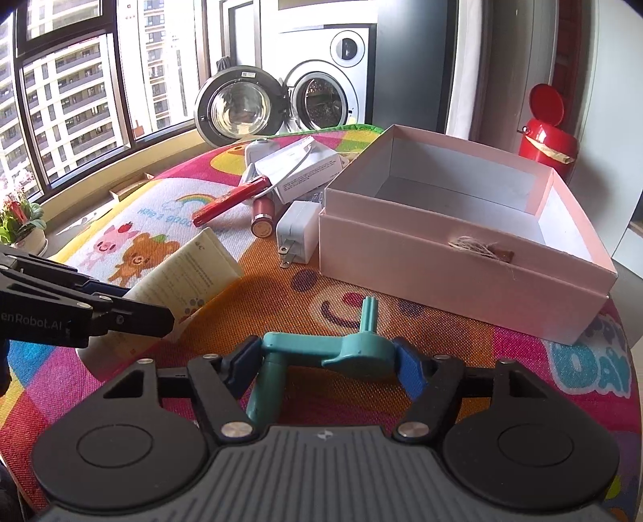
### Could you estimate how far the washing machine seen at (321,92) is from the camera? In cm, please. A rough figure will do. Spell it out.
One hundred forty centimetres.

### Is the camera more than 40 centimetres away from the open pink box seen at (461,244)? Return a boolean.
False

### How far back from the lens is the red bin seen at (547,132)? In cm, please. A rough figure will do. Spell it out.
Eighty centimetres.

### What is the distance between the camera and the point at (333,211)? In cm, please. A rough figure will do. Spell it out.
Eighteen centimetres.

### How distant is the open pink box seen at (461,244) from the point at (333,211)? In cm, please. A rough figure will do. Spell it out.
Eight centimetres.

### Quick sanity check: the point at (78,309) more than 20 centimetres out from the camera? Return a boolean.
False

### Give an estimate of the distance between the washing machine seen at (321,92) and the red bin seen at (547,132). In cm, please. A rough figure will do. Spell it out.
One hundred twelve centimetres.

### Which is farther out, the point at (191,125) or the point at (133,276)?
The point at (191,125).

